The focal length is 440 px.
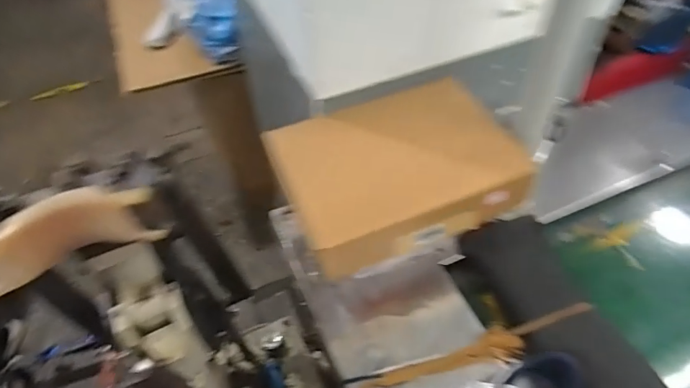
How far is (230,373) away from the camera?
1144mm

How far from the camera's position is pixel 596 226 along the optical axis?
2.908 feet

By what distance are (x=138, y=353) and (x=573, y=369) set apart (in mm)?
544

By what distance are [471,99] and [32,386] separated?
4.983ft

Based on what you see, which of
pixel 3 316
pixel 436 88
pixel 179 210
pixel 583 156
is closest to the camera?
pixel 179 210

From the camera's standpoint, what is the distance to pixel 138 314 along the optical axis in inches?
26.11

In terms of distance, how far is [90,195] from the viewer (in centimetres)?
45.8

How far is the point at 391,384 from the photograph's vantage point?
663 millimetres

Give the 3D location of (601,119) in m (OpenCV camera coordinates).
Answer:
(0.596, -0.173, 1.032)

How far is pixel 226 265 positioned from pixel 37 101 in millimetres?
2041

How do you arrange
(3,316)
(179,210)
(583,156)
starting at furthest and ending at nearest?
(3,316), (583,156), (179,210)

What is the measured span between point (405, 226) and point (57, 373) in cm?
137.6

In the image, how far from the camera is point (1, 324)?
145.4 centimetres

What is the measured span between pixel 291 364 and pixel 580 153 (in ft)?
2.912

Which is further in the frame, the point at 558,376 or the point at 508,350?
the point at 508,350

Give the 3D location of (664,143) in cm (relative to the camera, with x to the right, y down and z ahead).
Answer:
(66.2, -10.4, 92.1)

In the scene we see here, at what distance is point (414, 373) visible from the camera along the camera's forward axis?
0.666 m

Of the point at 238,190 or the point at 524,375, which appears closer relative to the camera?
the point at 524,375

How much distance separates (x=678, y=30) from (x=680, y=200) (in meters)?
0.465

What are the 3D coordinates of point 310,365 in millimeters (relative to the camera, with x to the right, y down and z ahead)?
(-88, 440, 1145)

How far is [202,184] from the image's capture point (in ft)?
6.651

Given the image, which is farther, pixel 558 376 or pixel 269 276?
pixel 269 276

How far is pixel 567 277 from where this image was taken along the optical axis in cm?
86.0
